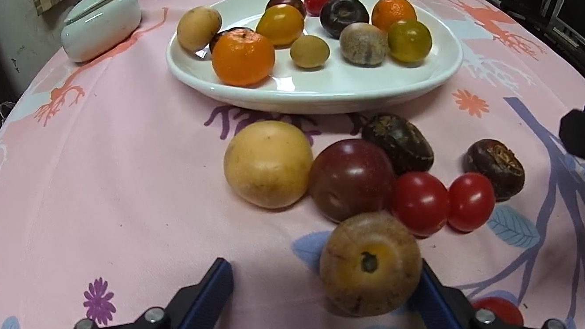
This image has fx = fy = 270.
### Quick one: is the brownish round fruit seen at (369, 259) under 20 millimeters wide? (Y/N)
N

### Work out whether the yellow round fruit seen at (269, 156) or the brownish round fruit seen at (369, 259) is the more distant one.
yellow round fruit

### Test: the yellow round fruit seen at (269, 156) width greater than 17 millimeters? (Y/N)
Y

### I want to know how far the brown fruit seen at (200, 23) is from the camera. [millimetres] Number only.
173

### How far do you reckon the brownish round fruit seen at (369, 259) is from the yellow round fruit seen at (269, 156), in millimetres? Number only.
62

